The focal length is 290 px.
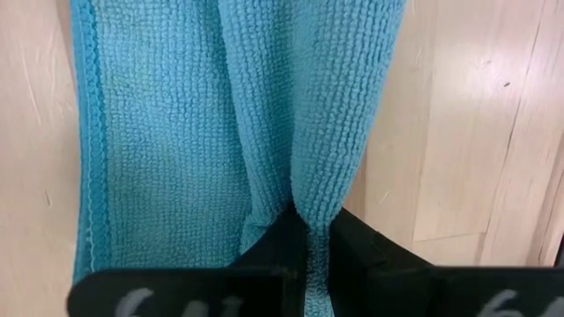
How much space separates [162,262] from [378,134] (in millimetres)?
99

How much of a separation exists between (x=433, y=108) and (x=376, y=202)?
4.7 cm

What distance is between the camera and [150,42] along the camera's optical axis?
3.50 inches

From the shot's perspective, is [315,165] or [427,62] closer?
[315,165]

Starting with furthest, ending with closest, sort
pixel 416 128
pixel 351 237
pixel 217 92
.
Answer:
pixel 416 128 → pixel 217 92 → pixel 351 237

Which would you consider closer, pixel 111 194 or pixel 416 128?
pixel 111 194

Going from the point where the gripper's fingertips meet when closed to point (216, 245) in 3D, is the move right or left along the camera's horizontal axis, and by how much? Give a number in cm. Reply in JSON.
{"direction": "left", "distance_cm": 3.7}

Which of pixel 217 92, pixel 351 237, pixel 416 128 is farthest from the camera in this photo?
pixel 416 128

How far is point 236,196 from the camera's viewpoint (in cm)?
10.9

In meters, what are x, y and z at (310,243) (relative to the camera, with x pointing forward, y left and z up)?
(0.087, -0.008, -0.025)

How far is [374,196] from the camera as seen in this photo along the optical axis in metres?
0.126

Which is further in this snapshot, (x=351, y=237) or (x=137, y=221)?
(x=137, y=221)

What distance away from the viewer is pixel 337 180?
0.085 metres

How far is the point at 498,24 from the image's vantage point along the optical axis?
0.116 meters

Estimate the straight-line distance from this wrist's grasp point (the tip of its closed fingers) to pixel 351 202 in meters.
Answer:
0.024

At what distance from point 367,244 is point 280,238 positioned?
0.021m

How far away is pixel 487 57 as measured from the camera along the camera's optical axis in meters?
0.119

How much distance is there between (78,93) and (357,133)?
0.087 meters

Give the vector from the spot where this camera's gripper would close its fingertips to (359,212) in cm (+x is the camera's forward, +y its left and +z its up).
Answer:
(1.7, -2.3, -0.4)

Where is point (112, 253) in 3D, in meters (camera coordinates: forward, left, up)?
(0.103, 0.063, -0.033)

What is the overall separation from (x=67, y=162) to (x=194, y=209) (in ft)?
0.146

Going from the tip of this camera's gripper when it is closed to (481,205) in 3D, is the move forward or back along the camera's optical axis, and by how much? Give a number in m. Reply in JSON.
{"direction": "forward", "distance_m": 0.032}

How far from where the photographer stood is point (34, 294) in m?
0.104

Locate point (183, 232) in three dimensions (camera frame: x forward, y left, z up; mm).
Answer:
(108, 38, -27)

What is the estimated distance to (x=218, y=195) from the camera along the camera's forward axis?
107 millimetres

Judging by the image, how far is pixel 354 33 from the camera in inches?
3.05
